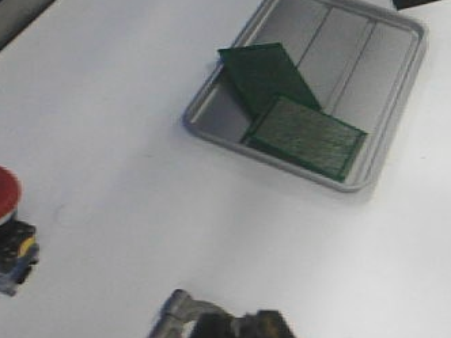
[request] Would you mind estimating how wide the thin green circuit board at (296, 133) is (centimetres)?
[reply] 7.8 cm
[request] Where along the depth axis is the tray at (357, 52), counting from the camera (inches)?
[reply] 23.2 in
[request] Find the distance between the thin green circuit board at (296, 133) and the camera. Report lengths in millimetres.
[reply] 512 mm
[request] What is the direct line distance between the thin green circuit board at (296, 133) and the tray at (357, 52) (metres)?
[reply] 0.126 m
